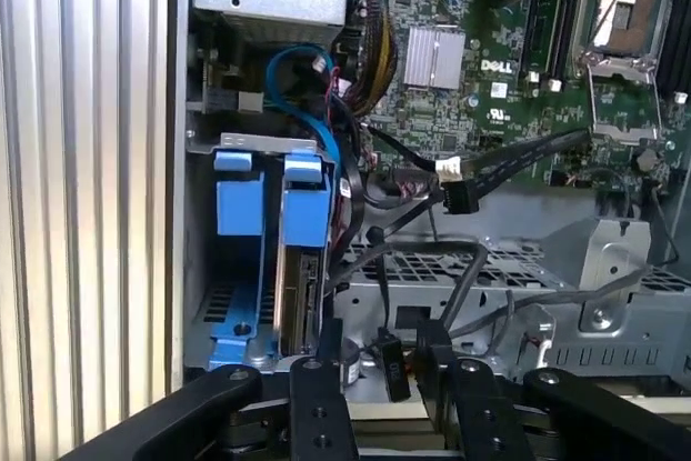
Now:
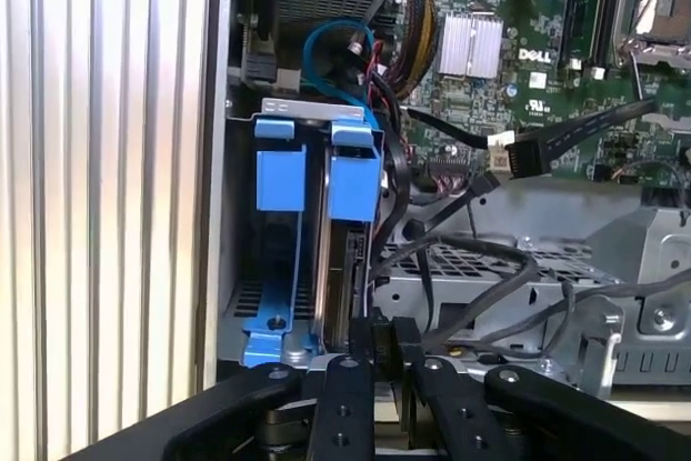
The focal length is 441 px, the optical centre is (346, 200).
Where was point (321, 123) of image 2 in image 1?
[277, 154]
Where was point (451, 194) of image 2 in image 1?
[415, 198]
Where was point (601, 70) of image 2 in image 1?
[558, 83]
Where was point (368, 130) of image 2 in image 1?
[318, 165]
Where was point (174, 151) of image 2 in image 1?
[148, 156]
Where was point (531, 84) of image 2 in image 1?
[492, 94]
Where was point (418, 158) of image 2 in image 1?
[383, 164]
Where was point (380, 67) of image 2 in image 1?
[343, 84]
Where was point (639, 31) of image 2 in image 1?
[596, 44]
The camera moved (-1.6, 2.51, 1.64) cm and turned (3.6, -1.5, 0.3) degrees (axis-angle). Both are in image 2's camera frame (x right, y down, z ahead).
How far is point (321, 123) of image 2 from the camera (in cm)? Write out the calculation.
Same point in image 1: (277, 154)
Lens distortion: small
With the camera's turn undone = (277, 154) rotated by (-3.6, 1.5, -0.3) degrees = (289, 182)
Shift in y = 182 - 123 = 59 px
Pixels from centre = 182 - 200 = -18 px
Depth = (focal length * move down - pixels from centre * move ahead) / shift = (441 * 2.51 - (-18) * 1.64) / 59 = (1106.91 - (-29.52)) / 59 = 1136.43 / 59 = 19.3 cm
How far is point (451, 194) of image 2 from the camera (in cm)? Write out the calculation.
Same point in image 1: (415, 198)
Lens distortion: small
With the camera's turn undone = (415, 198) rotated by (-3.6, 1.5, -0.3) degrees = (427, 225)
Shift in y = 225 - 194 = 31 px
Pixels from centre = 225 - 200 = 25 px
Depth = (focal length * move down - pixels from centre * move ahead) / shift = (441 * 2.51 - 25 * 1.64) / 31 = (1106.91 - 41) / 31 = 1065.91 / 31 = 34.4 cm
